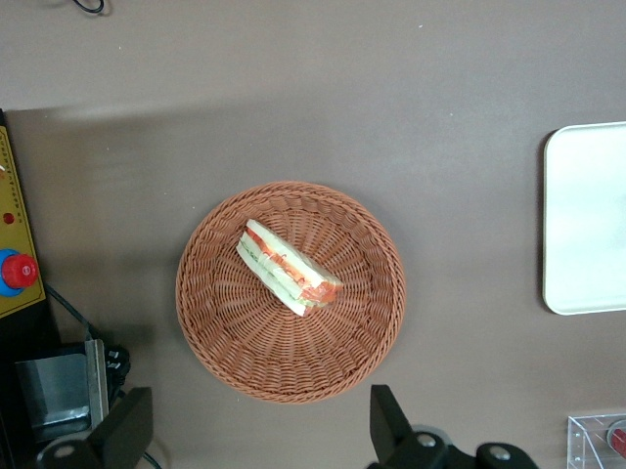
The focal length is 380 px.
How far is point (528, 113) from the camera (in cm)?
51.0
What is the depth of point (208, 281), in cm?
51.3
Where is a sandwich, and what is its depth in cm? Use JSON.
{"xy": [287, 267], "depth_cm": 42.5}
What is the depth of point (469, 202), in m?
0.526
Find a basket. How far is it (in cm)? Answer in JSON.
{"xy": [210, 322], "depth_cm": 51.4}
